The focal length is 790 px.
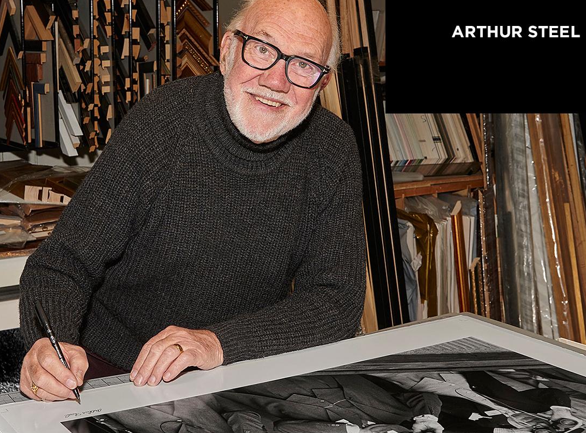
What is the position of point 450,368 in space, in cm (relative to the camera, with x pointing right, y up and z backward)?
(23, -22, -116)

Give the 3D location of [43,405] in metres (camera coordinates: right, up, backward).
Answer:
(-0.32, -0.24, -0.99)

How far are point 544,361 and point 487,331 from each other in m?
0.16

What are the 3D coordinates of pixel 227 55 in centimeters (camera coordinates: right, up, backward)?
(-13, 32, -156)

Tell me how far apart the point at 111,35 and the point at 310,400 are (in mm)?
1742

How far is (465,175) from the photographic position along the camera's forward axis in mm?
3085

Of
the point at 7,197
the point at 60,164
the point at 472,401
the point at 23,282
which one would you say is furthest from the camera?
the point at 60,164

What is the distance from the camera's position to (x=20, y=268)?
2.20 m

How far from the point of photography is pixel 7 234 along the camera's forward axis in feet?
7.58

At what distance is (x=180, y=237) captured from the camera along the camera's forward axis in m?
1.54

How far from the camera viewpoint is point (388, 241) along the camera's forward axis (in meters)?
2.67

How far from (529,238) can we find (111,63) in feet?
5.38

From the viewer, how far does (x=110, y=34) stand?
96.4 inches

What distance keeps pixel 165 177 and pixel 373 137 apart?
4.03 feet

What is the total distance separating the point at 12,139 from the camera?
96.6 inches

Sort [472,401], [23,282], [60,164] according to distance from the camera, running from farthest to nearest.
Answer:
[60,164], [23,282], [472,401]

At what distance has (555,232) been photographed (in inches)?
115

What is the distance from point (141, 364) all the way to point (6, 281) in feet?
3.96

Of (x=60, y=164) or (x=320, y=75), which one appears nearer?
(x=320, y=75)

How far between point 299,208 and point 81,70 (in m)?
1.14

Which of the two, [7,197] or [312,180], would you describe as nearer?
[312,180]

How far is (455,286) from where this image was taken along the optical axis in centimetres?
305

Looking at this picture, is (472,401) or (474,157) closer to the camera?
(472,401)
